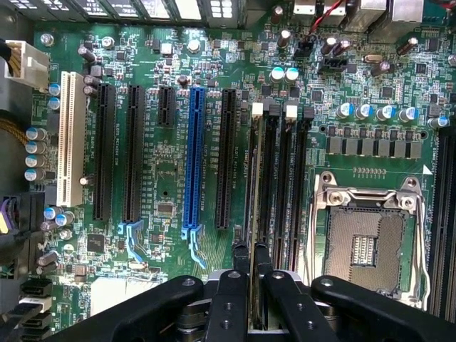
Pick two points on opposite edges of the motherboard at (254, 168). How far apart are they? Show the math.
Real size ≈ 27.0 cm
Endpoints: (26, 177), (436, 162)
Apparent size = √((436 - 26)² + (177 - 162)²) = 410 px
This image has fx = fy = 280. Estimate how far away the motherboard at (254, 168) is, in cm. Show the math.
Distance from the camera = focal length × real size / apparent size = 280 × 27.0 / 410 = 18.4 cm
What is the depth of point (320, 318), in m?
0.079
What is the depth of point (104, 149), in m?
0.182
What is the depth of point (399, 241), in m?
0.184
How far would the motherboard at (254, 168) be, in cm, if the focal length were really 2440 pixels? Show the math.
Distance from the camera = focal length × real size / apparent size = 2440 × 27.0 / 410 = 160.7 cm
